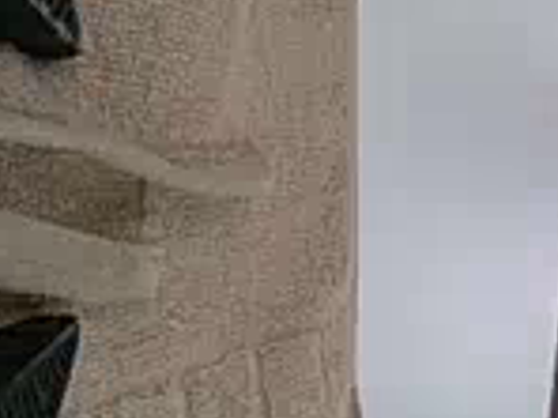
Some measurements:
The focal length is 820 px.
Which is nearer in depth, the spot at <405, 359> or the spot at <525, 212>?
The spot at <405, 359>.
How far away does the spot at <461, 118> sit from the point where this was shot? In inches, please. No need to be exact.
About 14 inches.
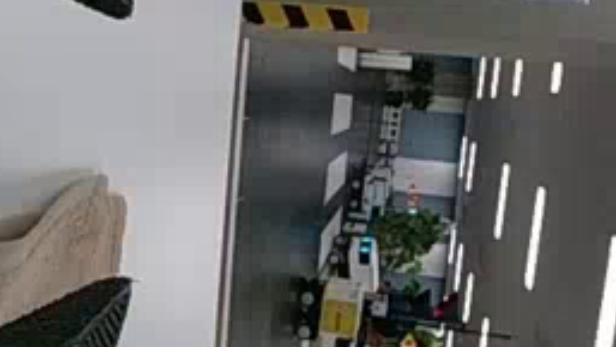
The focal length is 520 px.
Which is nearer in depth, the spot at <202, 312> or the spot at <530, 99>?
The spot at <202, 312>.
How far away does the spot at <511, 276> sit from the point where this was shot? In inches, please. No need to be exact.
About 287 inches.
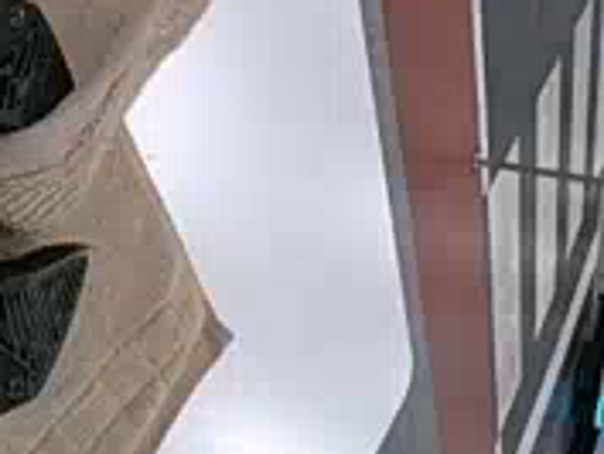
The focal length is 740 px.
Which is nearer in depth, the spot at <138, 216> or the spot at <544, 360>?
The spot at <138, 216>.
How far away does the spot at <503, 278> sit from the point where this was shot? In inches, please. No need to be exact.
About 186 inches.
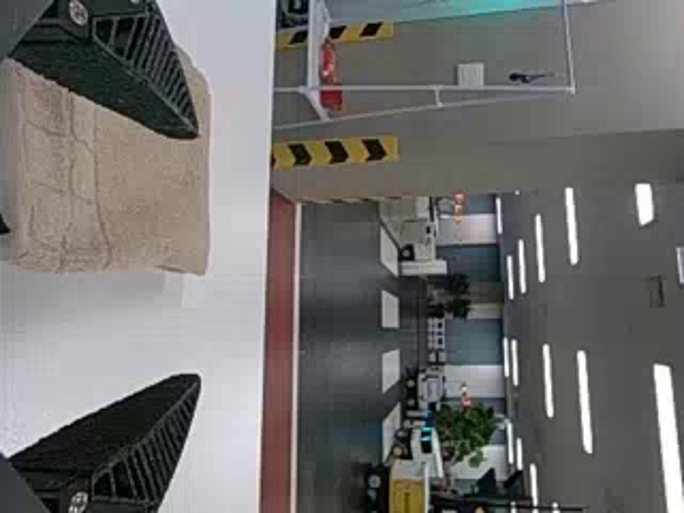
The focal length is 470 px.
Which is nearer in depth, the spot at <569, 114> or the spot at <41, 140>?
The spot at <41, 140>.
How far away does the spot at <640, 129> sit from the point where this was shot? In inches, please. No need to be exact.
About 76 inches.
